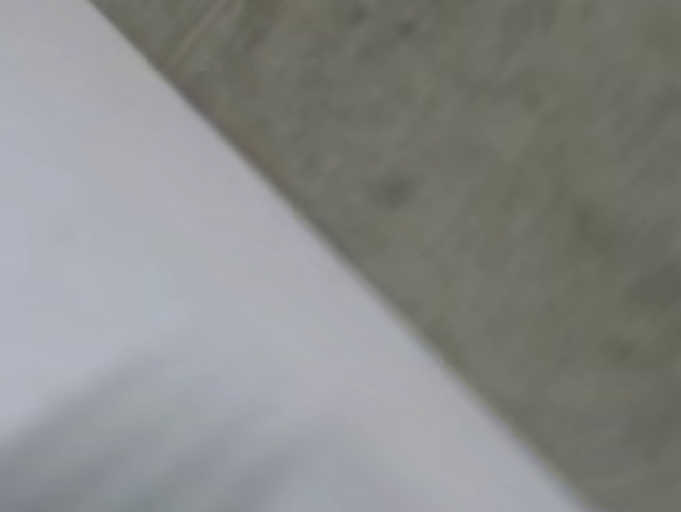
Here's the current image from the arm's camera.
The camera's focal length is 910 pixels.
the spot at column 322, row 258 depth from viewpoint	69.4 cm
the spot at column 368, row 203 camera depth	71.3 cm
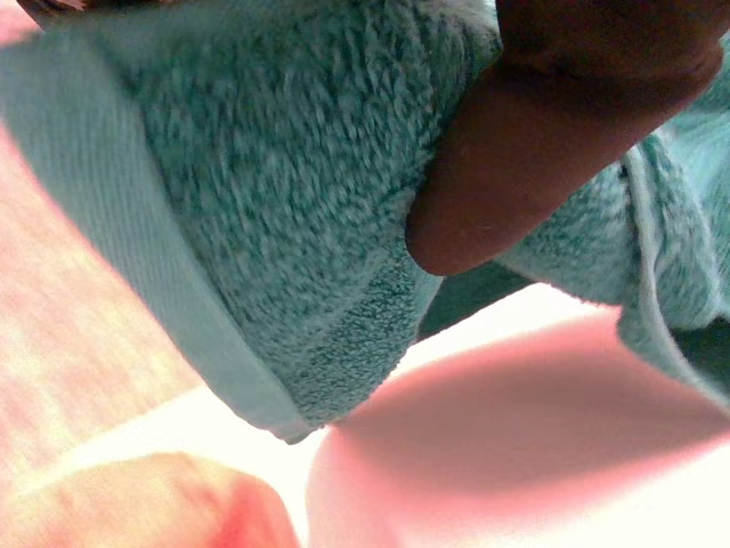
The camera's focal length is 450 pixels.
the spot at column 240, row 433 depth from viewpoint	44.9 cm
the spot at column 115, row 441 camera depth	55.4 cm
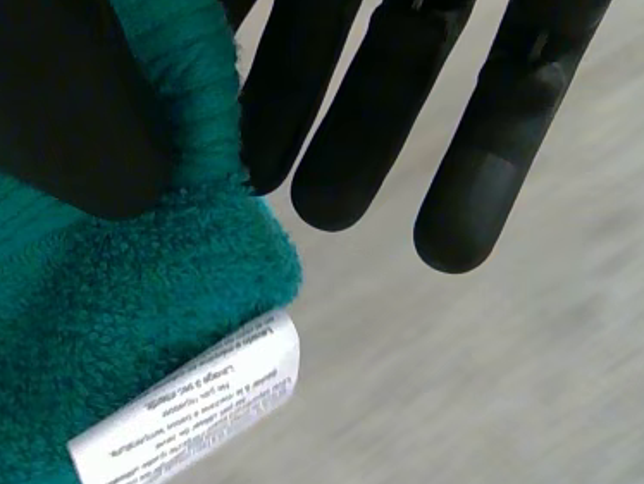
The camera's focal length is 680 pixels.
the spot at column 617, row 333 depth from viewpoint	55.4 cm
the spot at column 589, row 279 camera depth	57.3 cm
